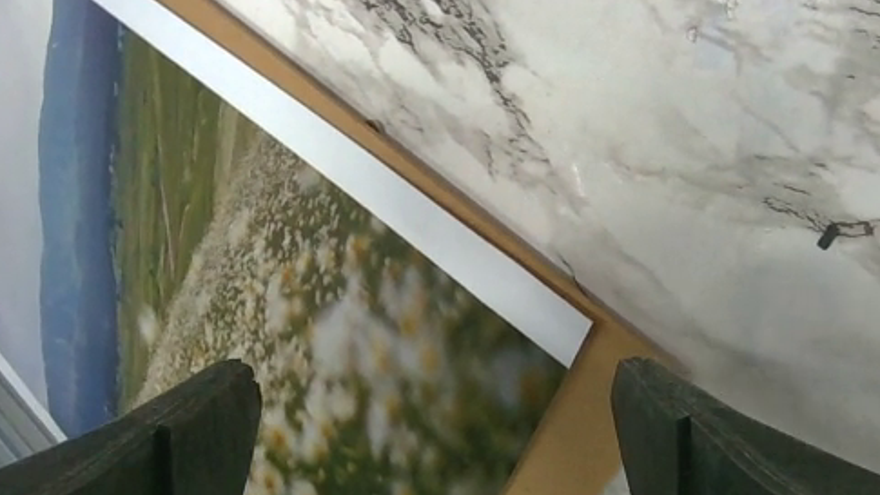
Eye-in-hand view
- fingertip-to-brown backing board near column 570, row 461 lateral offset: 35 millimeters to the right
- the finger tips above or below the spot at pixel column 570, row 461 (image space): above
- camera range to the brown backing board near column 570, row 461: 193 millimeters
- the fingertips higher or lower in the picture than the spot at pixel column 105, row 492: higher
